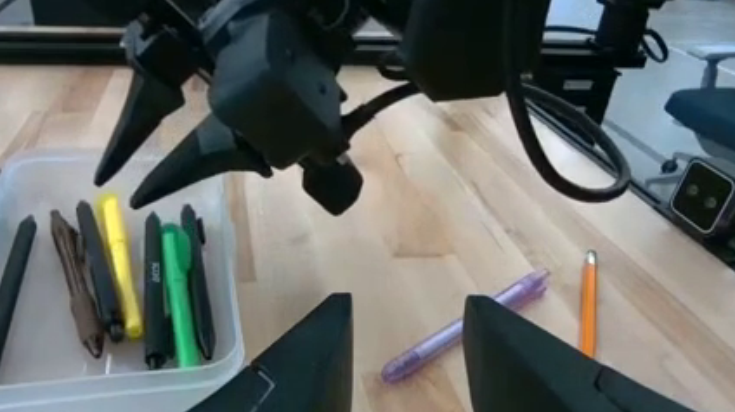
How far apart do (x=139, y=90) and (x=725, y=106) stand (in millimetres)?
2407

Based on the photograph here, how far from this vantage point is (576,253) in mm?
394

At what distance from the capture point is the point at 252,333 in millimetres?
305

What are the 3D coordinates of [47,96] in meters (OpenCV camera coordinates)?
(-0.320, -0.110, 0.556)

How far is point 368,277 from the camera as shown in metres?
0.357

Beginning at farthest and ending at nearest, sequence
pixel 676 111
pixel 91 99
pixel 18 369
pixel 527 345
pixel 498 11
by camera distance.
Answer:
pixel 676 111, pixel 91 99, pixel 18 369, pixel 498 11, pixel 527 345

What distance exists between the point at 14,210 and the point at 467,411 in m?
0.294

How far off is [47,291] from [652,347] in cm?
34.3

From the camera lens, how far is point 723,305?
0.355 metres

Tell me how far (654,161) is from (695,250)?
251.6cm

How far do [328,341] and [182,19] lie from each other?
22.3 centimetres

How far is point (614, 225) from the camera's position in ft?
1.417

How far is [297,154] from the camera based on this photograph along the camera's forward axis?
236mm

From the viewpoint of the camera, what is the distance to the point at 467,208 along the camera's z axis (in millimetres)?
443

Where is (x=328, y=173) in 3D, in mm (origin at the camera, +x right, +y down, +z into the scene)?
(-21, -17, 297)

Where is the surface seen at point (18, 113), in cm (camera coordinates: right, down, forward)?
(-32.7, -8.7, 51.8)

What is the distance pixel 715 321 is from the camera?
34.1cm

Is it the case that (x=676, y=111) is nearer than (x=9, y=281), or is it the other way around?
(x=9, y=281)

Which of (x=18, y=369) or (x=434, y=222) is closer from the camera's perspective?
(x=18, y=369)

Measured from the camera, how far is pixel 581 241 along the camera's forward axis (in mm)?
408

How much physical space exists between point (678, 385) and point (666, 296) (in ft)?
0.254

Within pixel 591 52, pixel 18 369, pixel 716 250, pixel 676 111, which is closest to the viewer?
pixel 18 369

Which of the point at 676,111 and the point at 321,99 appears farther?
the point at 676,111
